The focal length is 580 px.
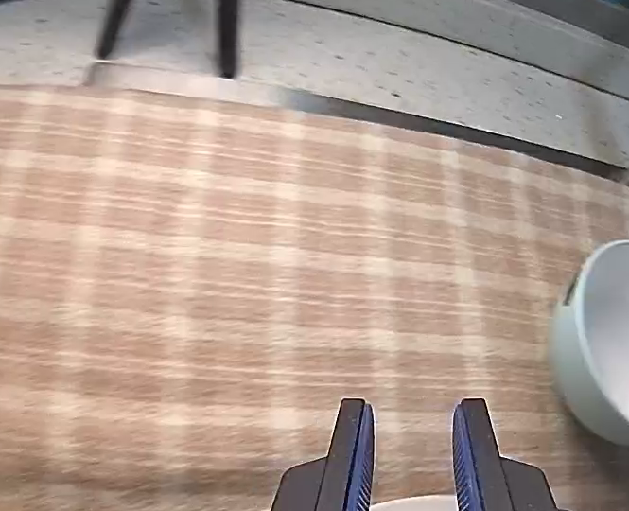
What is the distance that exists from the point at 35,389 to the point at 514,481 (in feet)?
0.662

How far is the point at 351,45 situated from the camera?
40.9cm

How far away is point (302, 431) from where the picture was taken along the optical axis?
241 mm

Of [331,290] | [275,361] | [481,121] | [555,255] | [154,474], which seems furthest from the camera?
[481,121]

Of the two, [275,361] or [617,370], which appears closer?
[275,361]

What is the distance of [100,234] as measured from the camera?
0.852 feet

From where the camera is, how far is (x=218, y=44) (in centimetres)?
34.2

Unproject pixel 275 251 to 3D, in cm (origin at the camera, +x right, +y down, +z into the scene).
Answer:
(-1.9, -0.2, 28.0)

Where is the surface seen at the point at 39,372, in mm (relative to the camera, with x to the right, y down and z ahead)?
(-118, 48, 224)

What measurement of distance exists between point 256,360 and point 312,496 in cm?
16.7

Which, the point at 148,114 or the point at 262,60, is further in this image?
the point at 262,60

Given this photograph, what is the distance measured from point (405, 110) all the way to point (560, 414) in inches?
8.98

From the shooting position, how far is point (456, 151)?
343 mm

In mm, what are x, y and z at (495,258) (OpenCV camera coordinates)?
(101, 2, 315)

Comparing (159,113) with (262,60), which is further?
(262,60)

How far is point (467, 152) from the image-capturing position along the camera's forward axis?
0.345 metres

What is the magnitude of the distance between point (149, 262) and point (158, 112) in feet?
0.292

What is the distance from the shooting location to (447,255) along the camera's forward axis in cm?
30.5

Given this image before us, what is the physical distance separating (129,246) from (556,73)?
1.291 feet

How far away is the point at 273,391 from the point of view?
248 mm

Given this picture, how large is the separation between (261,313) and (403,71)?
236 mm

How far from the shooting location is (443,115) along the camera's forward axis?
1.320ft

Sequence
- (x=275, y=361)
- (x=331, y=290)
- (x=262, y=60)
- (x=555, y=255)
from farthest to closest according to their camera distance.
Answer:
(x=262, y=60), (x=555, y=255), (x=331, y=290), (x=275, y=361)
